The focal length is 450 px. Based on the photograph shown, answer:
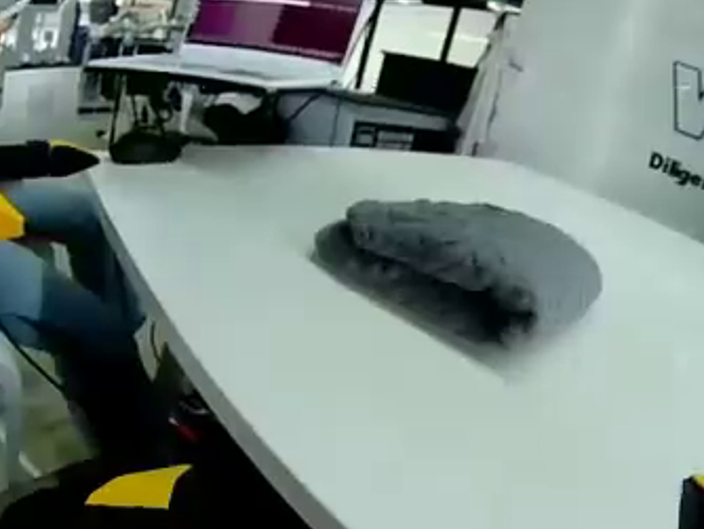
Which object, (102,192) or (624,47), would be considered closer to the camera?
(102,192)

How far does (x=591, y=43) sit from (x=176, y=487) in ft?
9.853

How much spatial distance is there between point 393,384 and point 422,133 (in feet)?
8.872

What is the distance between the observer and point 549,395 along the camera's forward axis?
0.240m

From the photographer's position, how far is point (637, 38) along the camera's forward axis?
2163 mm

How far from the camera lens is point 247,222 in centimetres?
40.5

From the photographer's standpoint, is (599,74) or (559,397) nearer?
(559,397)

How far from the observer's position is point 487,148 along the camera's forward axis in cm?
289.3

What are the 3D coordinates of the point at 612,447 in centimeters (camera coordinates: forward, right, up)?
(19.8, 13.9, -10.2)

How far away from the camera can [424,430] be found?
201mm

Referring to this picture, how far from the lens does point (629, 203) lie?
2428 mm

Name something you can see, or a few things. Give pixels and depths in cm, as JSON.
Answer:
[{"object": "table", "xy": [618, 449], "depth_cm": 19.7}, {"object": "towel", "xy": [464, 264], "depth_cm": 27.4}]

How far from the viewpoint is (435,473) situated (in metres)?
0.176

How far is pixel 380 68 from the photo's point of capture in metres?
4.260

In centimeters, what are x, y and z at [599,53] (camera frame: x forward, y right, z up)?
(222.9, 147.4, 134.3)

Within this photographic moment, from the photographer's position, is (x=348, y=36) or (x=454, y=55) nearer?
(x=348, y=36)

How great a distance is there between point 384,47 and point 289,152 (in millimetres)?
4231

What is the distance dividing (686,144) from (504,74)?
4.152 feet
